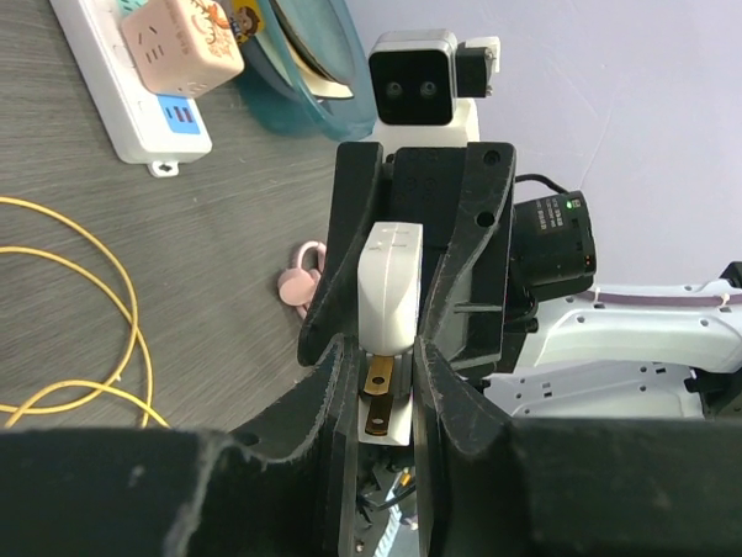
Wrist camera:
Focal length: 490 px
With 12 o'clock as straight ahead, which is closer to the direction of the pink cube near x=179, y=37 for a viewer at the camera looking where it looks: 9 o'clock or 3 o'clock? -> 9 o'clock
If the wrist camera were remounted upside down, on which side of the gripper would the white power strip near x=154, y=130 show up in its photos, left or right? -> Right
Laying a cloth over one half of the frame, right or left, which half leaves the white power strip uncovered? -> Right
